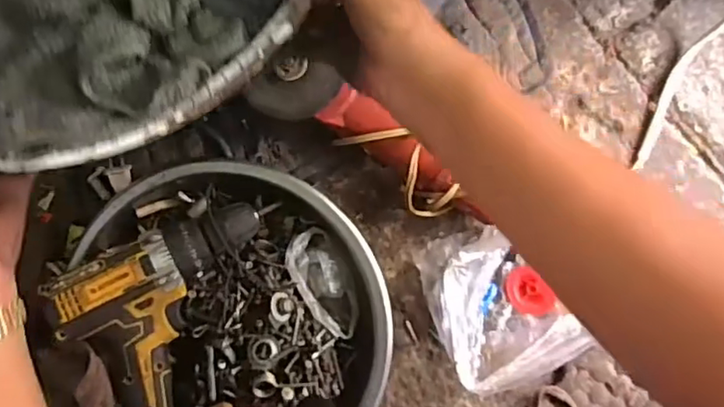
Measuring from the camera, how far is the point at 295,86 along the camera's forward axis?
52.5cm

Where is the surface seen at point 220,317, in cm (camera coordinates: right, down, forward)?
(-12.3, 9.5, 50.3)

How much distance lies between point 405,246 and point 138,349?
0.271m

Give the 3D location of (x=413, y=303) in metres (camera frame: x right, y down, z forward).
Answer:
(0.046, 0.098, 0.612)

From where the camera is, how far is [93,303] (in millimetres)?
478

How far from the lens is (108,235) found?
0.554 m

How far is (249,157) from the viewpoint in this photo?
0.599 m

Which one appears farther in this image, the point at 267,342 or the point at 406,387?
the point at 406,387

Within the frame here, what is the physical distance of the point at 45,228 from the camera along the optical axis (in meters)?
0.622

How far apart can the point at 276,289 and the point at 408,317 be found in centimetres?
16.0

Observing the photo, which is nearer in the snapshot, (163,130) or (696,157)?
(163,130)

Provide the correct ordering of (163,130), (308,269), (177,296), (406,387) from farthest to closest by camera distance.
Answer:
(406,387) > (308,269) > (177,296) > (163,130)

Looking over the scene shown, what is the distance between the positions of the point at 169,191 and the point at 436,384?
32.3 cm

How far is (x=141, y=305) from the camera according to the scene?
49.5cm

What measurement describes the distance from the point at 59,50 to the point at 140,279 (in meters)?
0.233

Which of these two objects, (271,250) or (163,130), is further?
(271,250)

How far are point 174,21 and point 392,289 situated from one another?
1.218ft

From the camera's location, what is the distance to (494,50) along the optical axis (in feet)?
1.936

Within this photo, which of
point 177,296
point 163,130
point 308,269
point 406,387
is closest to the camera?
point 163,130

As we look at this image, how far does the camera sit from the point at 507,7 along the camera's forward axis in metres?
0.591

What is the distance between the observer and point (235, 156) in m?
0.600

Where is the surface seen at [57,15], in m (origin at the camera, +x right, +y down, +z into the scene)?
(-0.174, -0.106, 0.312)

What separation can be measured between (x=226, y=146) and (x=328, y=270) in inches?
6.81
